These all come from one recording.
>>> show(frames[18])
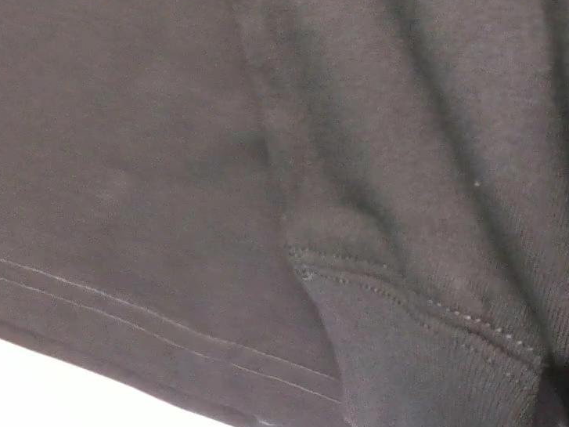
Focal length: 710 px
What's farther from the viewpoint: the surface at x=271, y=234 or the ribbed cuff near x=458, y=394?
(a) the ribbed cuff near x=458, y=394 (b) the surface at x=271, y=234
b

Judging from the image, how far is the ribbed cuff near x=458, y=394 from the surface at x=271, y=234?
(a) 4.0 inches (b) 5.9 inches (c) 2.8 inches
c

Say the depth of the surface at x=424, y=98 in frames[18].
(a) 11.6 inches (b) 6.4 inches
b

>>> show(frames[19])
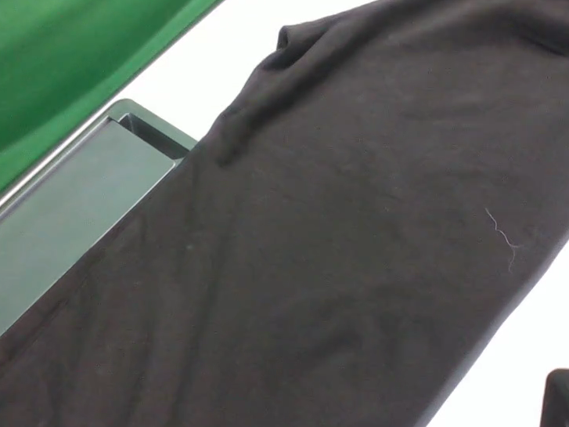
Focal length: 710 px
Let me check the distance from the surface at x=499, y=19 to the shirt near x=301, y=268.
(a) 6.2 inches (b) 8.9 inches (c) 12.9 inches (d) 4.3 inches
b

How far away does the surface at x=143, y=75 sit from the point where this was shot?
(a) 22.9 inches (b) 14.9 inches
a

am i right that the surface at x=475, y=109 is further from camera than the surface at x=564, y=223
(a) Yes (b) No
a

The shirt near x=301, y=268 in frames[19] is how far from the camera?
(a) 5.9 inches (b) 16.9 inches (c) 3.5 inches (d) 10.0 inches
b

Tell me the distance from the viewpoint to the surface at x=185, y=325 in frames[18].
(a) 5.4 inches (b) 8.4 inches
b

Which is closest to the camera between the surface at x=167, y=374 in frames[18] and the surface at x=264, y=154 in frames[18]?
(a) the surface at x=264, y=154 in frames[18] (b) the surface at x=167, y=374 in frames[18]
a

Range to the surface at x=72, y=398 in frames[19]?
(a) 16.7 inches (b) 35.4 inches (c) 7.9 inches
a

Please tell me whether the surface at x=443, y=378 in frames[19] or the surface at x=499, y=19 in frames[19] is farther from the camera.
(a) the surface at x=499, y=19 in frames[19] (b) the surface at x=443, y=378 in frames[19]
a

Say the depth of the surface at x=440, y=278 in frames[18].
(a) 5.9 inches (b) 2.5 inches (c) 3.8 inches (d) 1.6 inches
a

